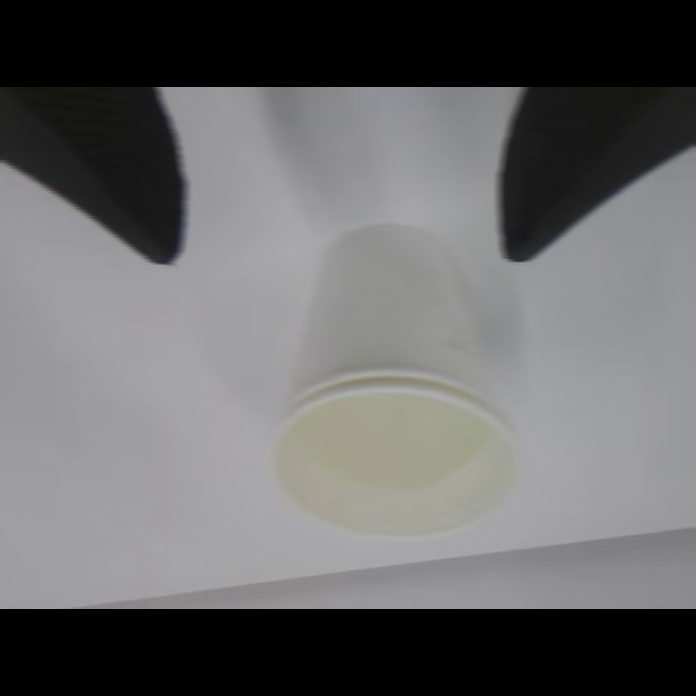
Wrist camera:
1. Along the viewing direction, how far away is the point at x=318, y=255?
21.0 cm
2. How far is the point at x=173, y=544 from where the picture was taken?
38.1 cm
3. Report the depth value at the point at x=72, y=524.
36.3 cm
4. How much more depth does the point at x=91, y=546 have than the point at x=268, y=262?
17.4 cm
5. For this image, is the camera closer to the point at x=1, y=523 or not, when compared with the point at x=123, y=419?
No
